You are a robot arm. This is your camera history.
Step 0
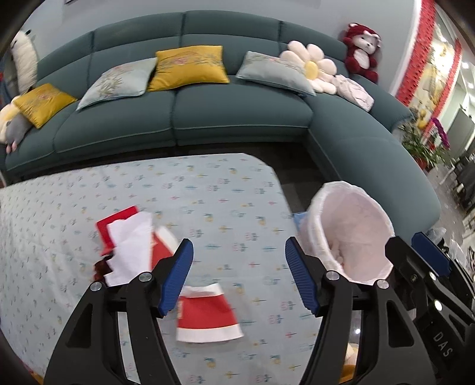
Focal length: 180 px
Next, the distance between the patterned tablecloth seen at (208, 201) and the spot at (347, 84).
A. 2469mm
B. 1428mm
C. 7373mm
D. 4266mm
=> B
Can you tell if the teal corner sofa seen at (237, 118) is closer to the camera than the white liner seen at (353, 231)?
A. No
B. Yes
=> A
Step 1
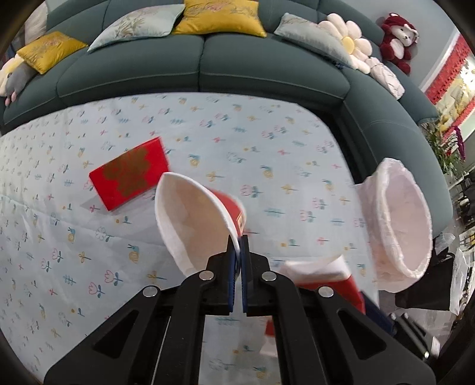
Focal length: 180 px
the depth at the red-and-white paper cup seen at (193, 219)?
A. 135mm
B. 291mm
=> A
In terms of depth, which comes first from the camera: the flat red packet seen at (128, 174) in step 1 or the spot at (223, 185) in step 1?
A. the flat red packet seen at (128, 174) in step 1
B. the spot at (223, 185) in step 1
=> A
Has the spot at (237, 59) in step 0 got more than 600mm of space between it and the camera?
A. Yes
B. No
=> A
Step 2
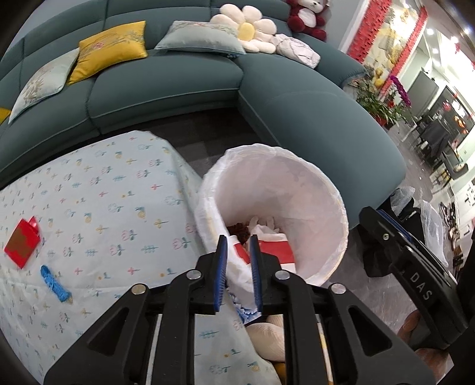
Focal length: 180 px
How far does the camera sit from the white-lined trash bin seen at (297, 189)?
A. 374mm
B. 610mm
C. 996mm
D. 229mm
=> A
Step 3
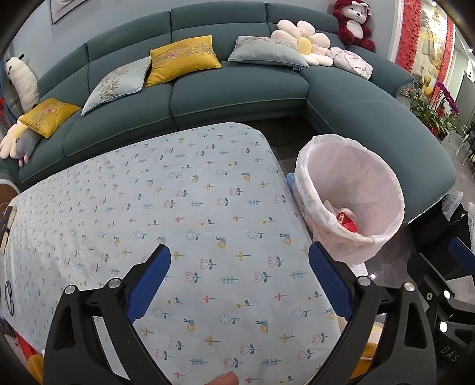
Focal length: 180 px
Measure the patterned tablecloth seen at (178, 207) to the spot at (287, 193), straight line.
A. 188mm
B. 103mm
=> A
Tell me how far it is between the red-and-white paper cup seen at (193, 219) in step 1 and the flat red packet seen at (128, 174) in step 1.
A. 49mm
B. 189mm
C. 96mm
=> C
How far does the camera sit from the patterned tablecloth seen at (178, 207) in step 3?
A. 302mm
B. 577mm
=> A
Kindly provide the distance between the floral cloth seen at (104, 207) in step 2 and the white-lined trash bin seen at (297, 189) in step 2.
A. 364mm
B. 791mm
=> A
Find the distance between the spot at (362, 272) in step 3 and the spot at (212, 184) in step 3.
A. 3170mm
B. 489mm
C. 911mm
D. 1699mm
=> B
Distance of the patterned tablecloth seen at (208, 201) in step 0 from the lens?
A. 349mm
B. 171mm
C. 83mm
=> A
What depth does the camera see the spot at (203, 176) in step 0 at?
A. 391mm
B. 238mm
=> A
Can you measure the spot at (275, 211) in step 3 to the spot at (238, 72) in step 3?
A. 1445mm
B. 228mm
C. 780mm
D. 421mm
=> C
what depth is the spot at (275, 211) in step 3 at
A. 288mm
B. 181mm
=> A
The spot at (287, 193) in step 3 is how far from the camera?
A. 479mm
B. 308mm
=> B
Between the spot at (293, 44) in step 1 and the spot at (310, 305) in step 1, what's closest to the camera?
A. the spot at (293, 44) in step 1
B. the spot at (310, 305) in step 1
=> B
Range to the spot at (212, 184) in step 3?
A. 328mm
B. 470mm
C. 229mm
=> A
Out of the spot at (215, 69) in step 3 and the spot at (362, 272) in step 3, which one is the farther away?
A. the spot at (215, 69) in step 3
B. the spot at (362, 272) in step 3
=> A
